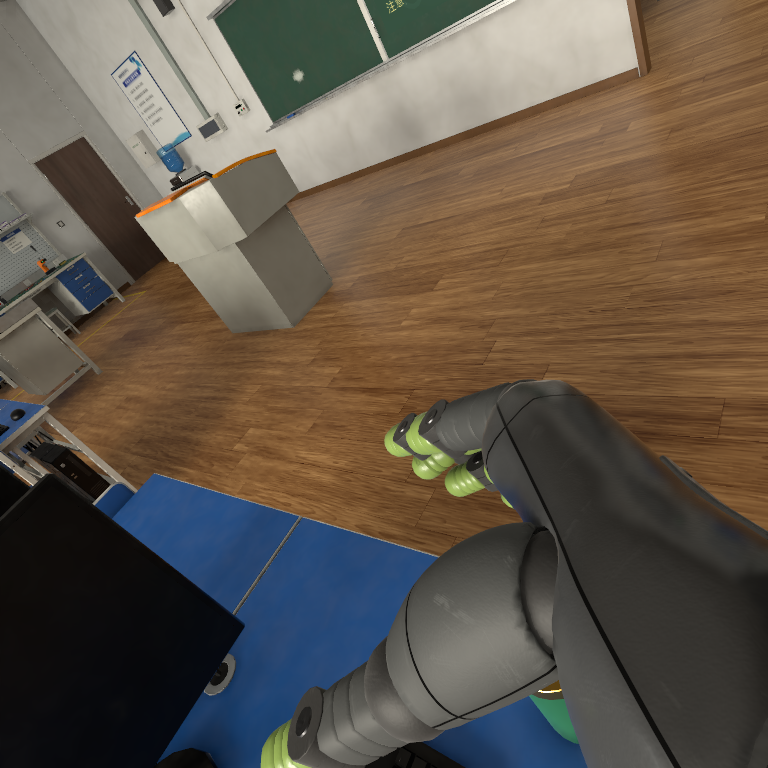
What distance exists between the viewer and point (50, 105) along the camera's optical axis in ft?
24.297

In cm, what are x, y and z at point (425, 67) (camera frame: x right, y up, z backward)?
(40.2, 306.6, -495.1)

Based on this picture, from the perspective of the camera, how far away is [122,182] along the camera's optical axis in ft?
26.768

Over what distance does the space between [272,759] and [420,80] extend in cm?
583.9

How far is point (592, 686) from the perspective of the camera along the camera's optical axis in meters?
0.071

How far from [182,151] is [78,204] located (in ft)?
5.864

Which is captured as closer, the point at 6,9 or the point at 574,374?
the point at 574,374

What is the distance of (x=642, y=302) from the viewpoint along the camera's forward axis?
207.2 cm

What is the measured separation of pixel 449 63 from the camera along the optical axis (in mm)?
4814

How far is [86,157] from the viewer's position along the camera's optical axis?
306.34 inches

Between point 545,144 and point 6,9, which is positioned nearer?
point 545,144

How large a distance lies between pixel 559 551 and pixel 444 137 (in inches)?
233.04

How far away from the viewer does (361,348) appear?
291.8 centimetres

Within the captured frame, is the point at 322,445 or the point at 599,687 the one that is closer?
the point at 599,687

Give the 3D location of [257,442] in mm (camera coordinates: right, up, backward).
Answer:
(-664, -307, -2682)

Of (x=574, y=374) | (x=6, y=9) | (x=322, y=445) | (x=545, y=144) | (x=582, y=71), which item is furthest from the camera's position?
(x=6, y=9)

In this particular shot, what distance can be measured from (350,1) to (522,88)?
1843 millimetres

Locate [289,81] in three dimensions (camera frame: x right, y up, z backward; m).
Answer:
(-1.071, 3.428, -5.791)

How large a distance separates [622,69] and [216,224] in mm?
3524

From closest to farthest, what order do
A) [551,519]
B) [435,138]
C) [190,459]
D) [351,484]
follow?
[551,519], [351,484], [190,459], [435,138]

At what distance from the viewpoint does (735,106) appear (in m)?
2.973

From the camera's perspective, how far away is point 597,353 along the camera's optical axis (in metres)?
1.974

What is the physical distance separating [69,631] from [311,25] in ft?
20.046
